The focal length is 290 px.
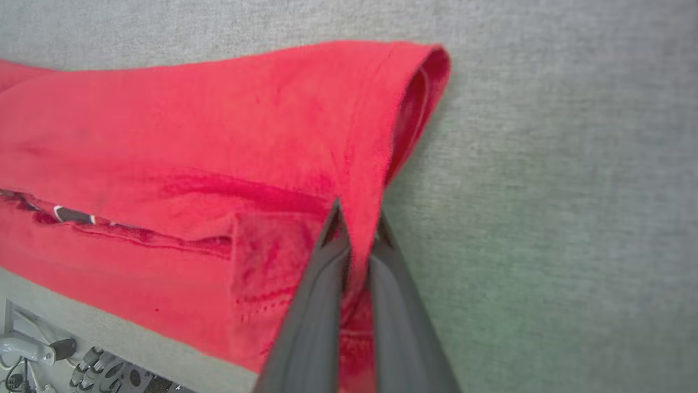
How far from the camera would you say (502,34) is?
100 millimetres

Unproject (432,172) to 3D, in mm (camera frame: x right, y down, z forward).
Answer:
(31, -9, 109)

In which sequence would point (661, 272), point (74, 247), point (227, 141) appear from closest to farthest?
point (661, 272)
point (227, 141)
point (74, 247)

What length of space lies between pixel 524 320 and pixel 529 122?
70 millimetres

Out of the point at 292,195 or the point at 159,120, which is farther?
the point at 159,120

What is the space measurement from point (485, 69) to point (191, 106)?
0.434ft

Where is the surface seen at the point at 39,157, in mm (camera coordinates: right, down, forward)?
(-202, -25, 181)

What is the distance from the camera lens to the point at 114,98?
158 mm

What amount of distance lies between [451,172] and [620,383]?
9.1 centimetres

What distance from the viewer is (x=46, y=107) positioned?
0.175 meters

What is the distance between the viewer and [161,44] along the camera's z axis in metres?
0.150

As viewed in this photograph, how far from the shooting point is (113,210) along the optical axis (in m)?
0.156

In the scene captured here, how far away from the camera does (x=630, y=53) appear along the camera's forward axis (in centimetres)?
8.9

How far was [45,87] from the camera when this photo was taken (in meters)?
0.177

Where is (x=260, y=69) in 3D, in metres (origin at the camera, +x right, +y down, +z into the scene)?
(-0.040, -0.057, 0.128)

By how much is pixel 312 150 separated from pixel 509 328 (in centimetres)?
9.9

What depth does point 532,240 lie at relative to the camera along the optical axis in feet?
0.326

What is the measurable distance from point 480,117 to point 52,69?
264 mm

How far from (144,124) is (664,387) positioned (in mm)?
242

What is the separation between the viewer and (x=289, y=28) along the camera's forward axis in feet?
0.411

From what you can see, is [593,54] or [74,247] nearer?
[593,54]

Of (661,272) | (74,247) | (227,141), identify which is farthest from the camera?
(74,247)

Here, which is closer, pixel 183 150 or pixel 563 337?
pixel 563 337
